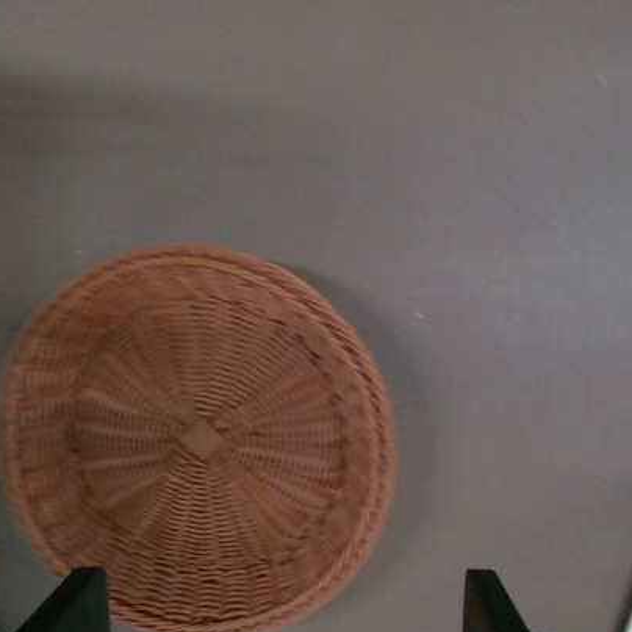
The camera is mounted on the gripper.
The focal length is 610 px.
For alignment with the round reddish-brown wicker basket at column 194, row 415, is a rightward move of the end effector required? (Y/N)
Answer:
N
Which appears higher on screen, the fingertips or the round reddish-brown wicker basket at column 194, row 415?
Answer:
the round reddish-brown wicker basket at column 194, row 415
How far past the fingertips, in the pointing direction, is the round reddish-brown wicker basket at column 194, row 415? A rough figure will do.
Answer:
31 centimetres
